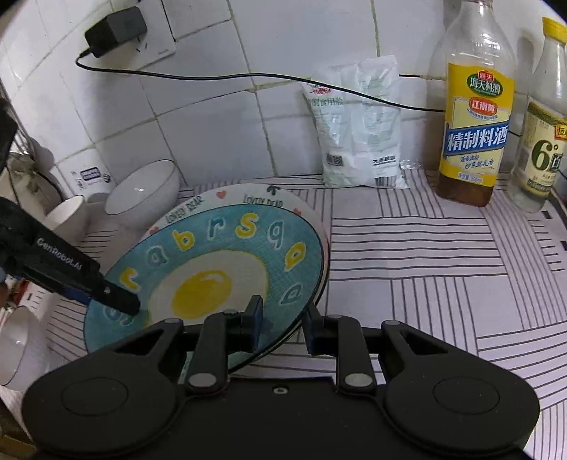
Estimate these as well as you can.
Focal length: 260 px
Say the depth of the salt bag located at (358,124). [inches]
Around 9.8 inches
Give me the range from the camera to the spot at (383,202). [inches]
Around 11.4 inches
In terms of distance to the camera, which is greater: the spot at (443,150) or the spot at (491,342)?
The spot at (443,150)
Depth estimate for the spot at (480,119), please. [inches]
Around 7.2 inches
